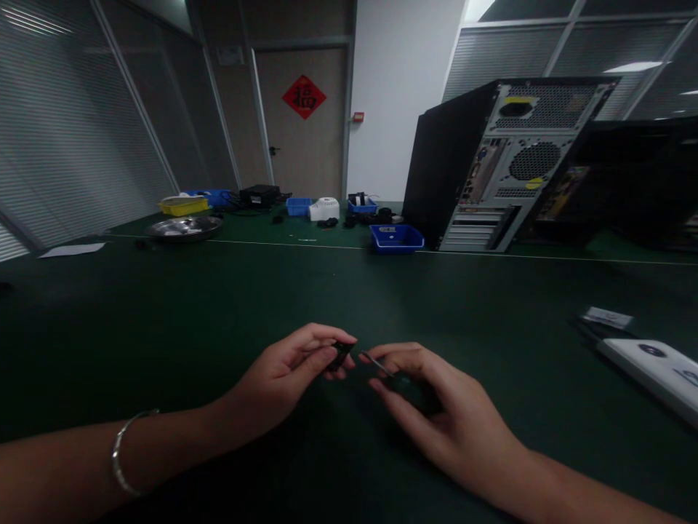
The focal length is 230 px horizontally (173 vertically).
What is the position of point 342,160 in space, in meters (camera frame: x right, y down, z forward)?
(-0.086, -1.727, 2.788)

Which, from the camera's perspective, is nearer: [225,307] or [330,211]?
[225,307]

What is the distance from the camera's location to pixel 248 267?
0.56 metres

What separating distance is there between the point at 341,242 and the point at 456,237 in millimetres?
293

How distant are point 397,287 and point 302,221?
0.45 m

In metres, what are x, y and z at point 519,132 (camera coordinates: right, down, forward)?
(0.303, -0.308, 0.409)

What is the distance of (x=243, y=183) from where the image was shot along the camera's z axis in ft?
10.62

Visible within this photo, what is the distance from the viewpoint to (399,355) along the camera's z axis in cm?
19.1

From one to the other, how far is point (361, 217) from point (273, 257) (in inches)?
14.45

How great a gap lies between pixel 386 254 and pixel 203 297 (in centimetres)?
48.1

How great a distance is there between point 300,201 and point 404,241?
1.742ft

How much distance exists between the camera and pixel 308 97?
2.42m

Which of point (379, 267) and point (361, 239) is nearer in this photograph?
point (379, 267)

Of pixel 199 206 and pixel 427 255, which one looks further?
pixel 199 206

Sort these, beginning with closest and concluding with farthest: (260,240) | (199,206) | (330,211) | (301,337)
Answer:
1. (301,337)
2. (260,240)
3. (330,211)
4. (199,206)

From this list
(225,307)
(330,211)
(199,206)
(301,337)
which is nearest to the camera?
(301,337)

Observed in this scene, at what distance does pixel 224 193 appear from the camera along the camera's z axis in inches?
38.42

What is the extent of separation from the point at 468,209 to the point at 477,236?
0.343 feet

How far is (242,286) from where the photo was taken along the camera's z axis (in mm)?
545

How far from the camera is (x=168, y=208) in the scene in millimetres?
816

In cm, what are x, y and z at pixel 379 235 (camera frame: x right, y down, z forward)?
(8.2, -9.8, 62.4)

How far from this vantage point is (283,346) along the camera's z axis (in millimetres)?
208

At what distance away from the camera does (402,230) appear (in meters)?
0.63
